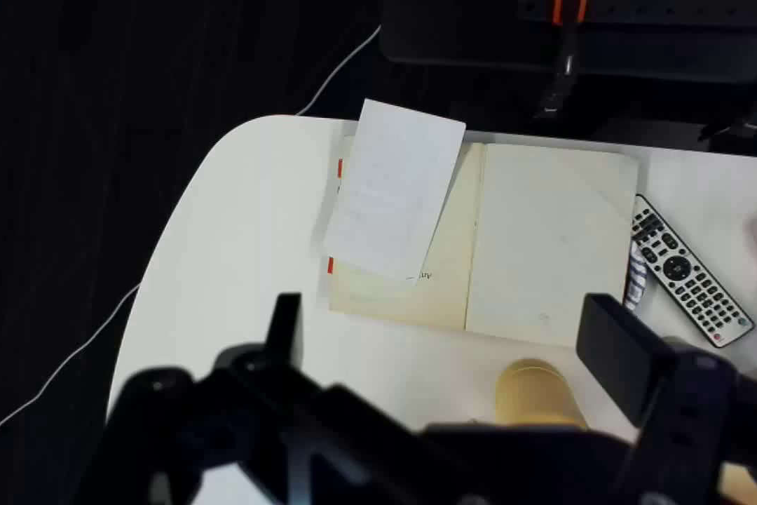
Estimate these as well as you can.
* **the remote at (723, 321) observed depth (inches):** 23.6
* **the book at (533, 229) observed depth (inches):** 24.9
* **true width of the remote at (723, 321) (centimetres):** 5.1
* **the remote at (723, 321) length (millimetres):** 179
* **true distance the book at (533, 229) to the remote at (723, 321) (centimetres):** 23.8
